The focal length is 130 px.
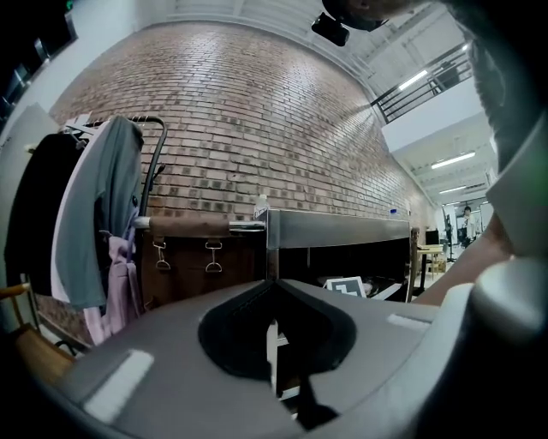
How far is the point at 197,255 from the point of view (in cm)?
21.7

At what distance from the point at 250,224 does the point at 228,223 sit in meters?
0.042

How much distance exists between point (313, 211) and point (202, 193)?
2.308 feet

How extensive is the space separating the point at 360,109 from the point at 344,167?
1.747 metres

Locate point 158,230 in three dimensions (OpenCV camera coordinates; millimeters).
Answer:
(-204, 23, 185)

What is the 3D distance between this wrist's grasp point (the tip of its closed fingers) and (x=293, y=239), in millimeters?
150

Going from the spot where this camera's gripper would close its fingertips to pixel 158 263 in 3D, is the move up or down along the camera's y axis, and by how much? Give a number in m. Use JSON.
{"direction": "down", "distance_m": 0.036}

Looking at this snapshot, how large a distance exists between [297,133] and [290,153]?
0.766 feet

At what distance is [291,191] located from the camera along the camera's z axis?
2.713 ft

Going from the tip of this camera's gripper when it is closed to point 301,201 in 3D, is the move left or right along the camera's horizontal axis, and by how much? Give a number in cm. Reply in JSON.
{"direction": "right", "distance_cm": 17.8}

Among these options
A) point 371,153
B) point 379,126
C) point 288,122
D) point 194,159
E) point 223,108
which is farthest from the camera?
point 379,126

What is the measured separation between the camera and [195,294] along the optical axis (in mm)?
214

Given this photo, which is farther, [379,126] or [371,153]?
[379,126]

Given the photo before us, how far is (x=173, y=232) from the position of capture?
0.635ft

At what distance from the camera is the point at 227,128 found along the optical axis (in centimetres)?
71.4

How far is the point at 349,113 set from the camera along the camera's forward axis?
1.401m

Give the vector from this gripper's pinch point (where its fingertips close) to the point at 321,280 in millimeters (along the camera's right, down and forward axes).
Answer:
(226, 259, 468)

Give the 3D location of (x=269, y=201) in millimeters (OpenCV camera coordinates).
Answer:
(-27, -91, 759)

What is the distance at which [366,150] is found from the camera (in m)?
1.357

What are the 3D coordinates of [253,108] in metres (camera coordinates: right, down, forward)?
(-0.158, -0.825, 0.805)

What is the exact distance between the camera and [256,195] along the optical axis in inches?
28.88

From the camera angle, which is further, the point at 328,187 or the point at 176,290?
the point at 328,187

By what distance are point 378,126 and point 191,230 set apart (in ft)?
11.071

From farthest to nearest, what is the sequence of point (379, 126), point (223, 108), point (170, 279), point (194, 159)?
point (379, 126) → point (223, 108) → point (194, 159) → point (170, 279)

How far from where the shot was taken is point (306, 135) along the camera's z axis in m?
0.965

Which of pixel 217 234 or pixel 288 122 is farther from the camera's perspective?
pixel 288 122

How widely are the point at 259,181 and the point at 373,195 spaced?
1314mm
